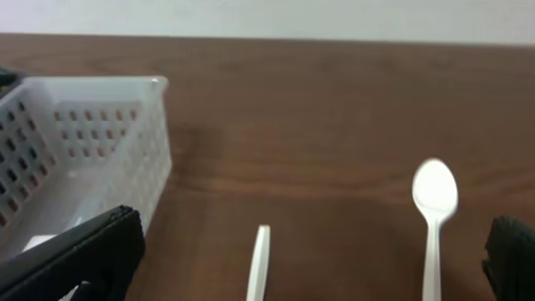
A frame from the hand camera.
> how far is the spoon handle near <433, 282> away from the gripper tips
~20.6 centimetres
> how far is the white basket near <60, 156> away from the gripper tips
~34.3 centimetres
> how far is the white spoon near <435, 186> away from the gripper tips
~26.5 centimetres
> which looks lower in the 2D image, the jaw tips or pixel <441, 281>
pixel <441, 281>
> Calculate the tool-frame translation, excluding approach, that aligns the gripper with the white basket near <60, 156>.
left: 23.7 centimetres; down: 11.5 centimetres
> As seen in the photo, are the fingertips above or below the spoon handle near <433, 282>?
above
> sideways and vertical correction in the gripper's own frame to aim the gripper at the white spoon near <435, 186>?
right: 11.0 centimetres; down: 13.3 centimetres
